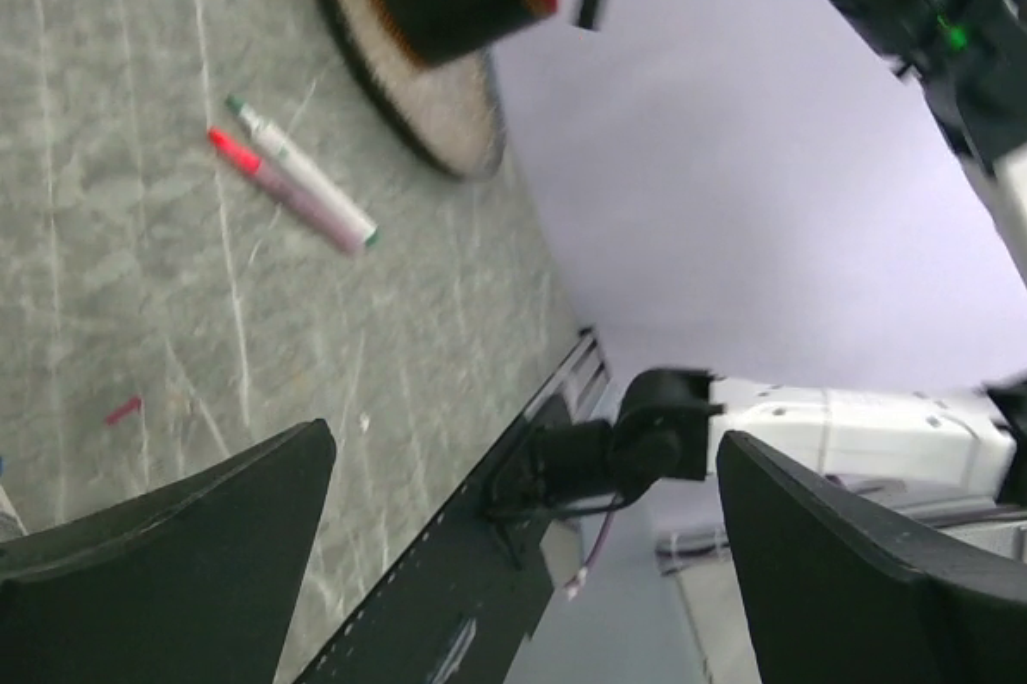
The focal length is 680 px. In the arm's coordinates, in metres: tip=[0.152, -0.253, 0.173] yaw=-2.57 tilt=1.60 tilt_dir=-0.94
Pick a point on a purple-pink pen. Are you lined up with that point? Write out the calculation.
Purple-pink pen: at (269, 180)
Where the gripper would land if lowered vertically: (41, 569)
Error right in the image ≈ -0.002 m
Error up in the image ≈ 0.201 m
Image right, in the arm's axes = (cos(yaw), sin(yaw)) = (cos(-2.57), sin(-2.57)) = (-0.841, -0.541)
Image up, in the arm's axes = (-sin(yaw), cos(yaw)) = (0.541, -0.841)
Move = error right × image right + error up × image up = -0.002 × (-0.841, -0.541) + 0.201 × (0.541, -0.841) = (0.110, -0.168) m
Goal = tip + move = (0.152, -0.253) + (0.110, -0.168) = (0.262, -0.421) m
Distance to move = √(0.110² + (-0.168)²) = 0.201 m
Lined up (within 0.02 m)? 0.201 ≥ 0.02, so no
